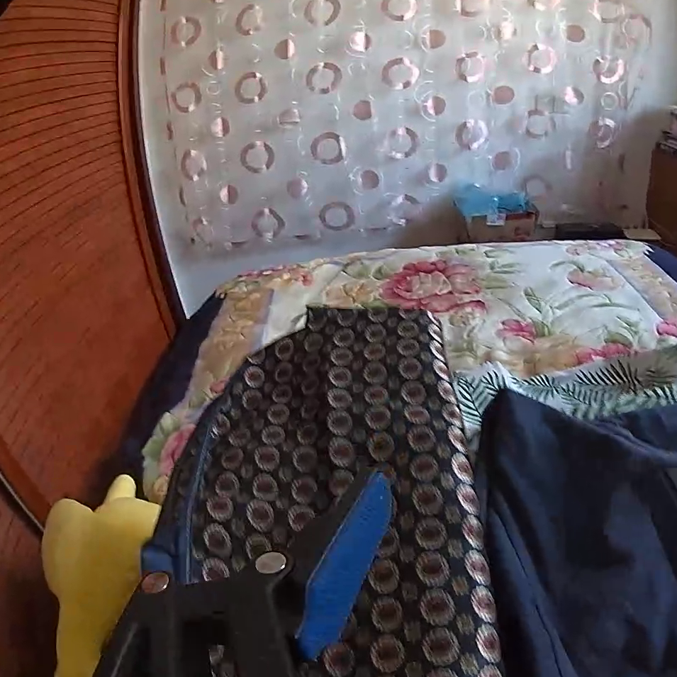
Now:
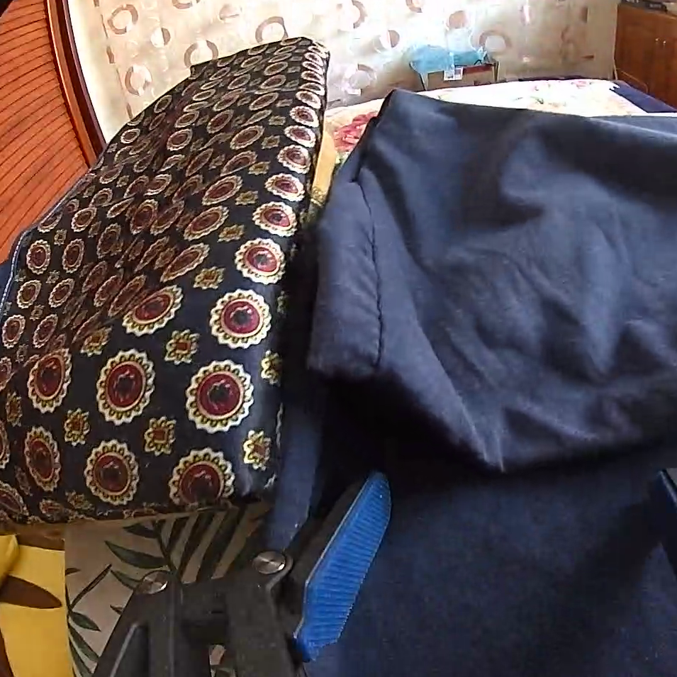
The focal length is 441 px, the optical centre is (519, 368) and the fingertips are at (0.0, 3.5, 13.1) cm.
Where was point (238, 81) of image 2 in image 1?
[375, 373]
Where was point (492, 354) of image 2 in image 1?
[596, 657]
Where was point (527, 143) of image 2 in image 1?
[621, 488]
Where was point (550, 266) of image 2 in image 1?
[633, 599]
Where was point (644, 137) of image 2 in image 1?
out of view
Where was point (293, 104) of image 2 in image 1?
[450, 452]
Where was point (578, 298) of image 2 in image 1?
[647, 619]
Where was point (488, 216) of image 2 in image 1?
[596, 561]
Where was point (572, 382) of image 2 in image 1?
[641, 672]
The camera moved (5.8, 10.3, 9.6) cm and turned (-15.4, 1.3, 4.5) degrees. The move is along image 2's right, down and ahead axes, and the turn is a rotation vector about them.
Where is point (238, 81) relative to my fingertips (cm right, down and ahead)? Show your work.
In image 1: (375, 373)
Lens distortion: too large to triangulate
Depth ≈ 17.6 cm
Right of the camera ≈ -16.4 cm
Down from the camera ≈ -16.7 cm
From the fingertips = (right, down, depth) − fingertips = (-16.4, -16.7, 17.6) − (0.0, 3.5, 13.1) = (-16.4, -20.2, 4.5) cm
Between the fingers? no
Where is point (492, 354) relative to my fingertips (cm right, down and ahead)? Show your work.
In image 1: (596, 657)
Lens distortion: too large to triangulate
Depth ≈ 13.8 cm
Right of the camera = (x − centre x) × depth / focal length = (492 − 519) × 13.8 / 441 = -0.8 cm
Down from the camera = (y − centre y) × depth / focal length = (354 − 368) × 13.8 / 441 = -0.4 cm
From the fingertips = (right, down, depth) − fingertips = (-0.8, -0.4, 13.8) − (0.0, 3.5, 13.1) = (-0.8, -3.9, 0.7) cm
Between the fingers? no
